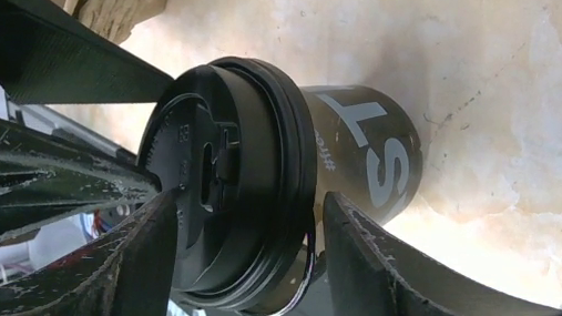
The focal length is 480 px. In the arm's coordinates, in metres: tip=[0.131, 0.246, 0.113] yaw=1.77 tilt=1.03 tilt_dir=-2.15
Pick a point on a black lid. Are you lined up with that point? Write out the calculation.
Black lid: at (228, 140)
Where the gripper would land if lowered straight down: (250, 201)
Gap right in the image ≈ -0.007 m
Gap up in the image ≈ 0.019 m
Image right, in the arm's axes = (cos(yaw), sin(yaw)) = (cos(1.77), sin(1.77)) = (-0.198, 0.980)
Image up, in the arm's axes = (-sin(yaw), cos(yaw)) = (-0.980, -0.198)
Move = gap right × image right + gap up × image up = -0.007 × (-0.198, 0.980) + 0.019 × (-0.980, -0.198) = (-0.017, -0.011) m
Goal = tip + move = (0.131, 0.246) + (-0.017, -0.011) = (0.114, 0.235) m
Length of the move = √((-0.017)² + (-0.011)²) = 0.02025 m
Lined up (within 0.02 m)? 0.02025 ≥ 0.02, so no
